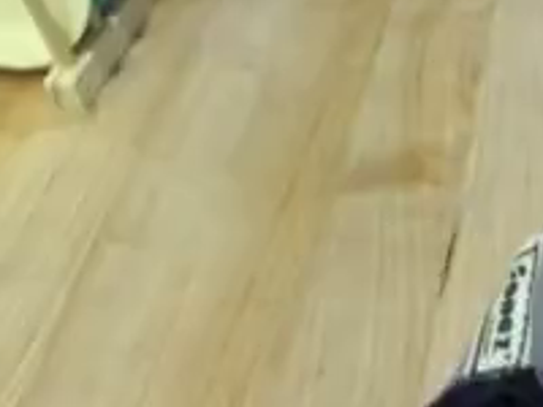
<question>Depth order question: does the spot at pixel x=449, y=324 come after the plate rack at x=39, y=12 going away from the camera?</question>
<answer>Nope</answer>
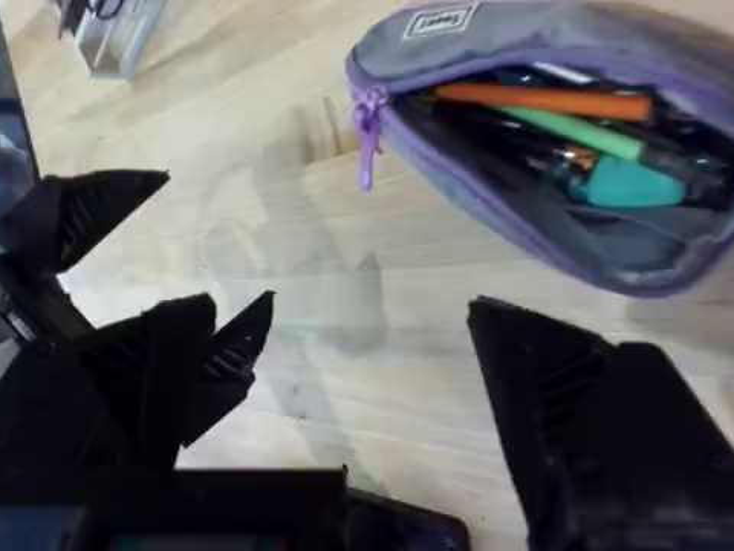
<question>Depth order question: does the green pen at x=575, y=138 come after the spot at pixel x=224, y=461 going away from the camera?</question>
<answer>Nope</answer>
